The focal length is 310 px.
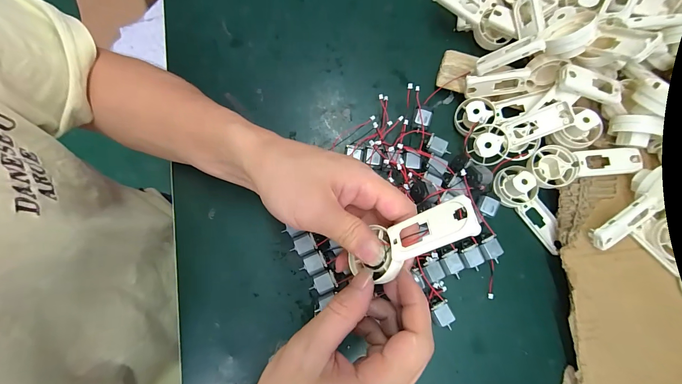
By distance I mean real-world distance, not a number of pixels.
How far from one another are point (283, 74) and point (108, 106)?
169 millimetres

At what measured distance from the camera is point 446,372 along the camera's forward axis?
0.28m

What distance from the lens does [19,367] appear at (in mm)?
186

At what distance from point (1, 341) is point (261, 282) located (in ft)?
0.56

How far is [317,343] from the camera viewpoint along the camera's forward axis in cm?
17.4

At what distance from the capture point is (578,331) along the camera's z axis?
0.26 meters

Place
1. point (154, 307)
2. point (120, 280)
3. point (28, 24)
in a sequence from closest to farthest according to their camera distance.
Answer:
point (28, 24) → point (120, 280) → point (154, 307)

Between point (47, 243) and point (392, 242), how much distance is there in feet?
0.74

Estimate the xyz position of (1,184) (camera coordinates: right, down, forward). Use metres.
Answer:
(-0.202, -0.004, 0.184)

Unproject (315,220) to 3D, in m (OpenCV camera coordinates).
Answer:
(-0.016, 0.018, 0.200)

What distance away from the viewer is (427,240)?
0.612 feet

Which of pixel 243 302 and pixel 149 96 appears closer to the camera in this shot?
pixel 149 96

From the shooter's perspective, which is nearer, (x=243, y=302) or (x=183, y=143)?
(x=183, y=143)

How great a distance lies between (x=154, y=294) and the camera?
33.1cm

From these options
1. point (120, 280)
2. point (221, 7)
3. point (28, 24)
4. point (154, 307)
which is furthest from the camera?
point (221, 7)

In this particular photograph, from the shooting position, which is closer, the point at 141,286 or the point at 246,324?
the point at 246,324

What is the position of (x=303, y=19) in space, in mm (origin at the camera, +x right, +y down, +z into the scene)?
(-44, -204, 365)

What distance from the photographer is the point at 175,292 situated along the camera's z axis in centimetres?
36.5

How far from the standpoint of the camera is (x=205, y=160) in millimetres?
249

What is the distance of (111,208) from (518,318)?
407 millimetres

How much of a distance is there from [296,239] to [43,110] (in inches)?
8.93

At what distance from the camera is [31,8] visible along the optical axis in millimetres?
256

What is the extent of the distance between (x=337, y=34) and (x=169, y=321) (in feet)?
1.24
